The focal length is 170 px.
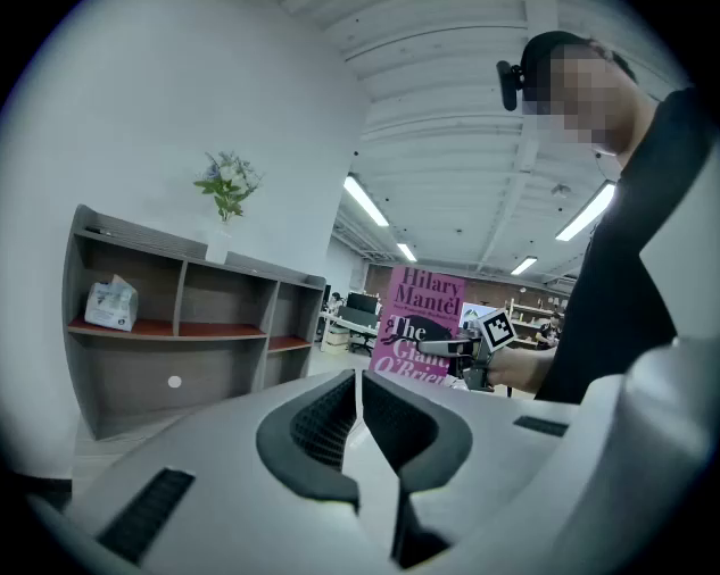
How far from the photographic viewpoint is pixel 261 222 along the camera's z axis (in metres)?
0.597

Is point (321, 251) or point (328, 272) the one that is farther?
point (328, 272)

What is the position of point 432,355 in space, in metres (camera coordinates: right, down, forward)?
(0.145, 0.135, 0.315)

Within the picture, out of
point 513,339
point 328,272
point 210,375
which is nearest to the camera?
point 513,339

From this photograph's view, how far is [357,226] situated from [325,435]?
3.898 metres

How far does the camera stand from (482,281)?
4.159 metres

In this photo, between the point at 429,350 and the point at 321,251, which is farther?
the point at 321,251

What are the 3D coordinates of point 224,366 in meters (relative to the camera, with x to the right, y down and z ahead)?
(-0.524, 0.307, 0.531)

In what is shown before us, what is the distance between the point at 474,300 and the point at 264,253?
4.988 metres

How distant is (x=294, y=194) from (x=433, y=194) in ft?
7.272

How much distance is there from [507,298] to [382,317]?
527.2cm

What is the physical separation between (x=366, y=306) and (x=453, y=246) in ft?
7.862

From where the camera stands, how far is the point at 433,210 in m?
2.567

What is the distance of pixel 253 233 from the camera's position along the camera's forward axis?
0.580 meters

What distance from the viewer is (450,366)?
0.321m

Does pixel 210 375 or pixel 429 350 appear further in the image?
pixel 210 375

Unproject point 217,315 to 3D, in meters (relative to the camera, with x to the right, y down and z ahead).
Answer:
(-0.511, 0.101, 0.512)

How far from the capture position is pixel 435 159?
1589mm

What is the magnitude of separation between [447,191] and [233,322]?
266.8cm

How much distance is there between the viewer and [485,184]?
166.2cm

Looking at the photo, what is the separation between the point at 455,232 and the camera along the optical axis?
2.999 meters

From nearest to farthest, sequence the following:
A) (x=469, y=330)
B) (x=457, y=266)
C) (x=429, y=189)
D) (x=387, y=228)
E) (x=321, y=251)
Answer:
(x=469, y=330) → (x=321, y=251) → (x=429, y=189) → (x=387, y=228) → (x=457, y=266)

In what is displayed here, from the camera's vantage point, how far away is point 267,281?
61.6cm
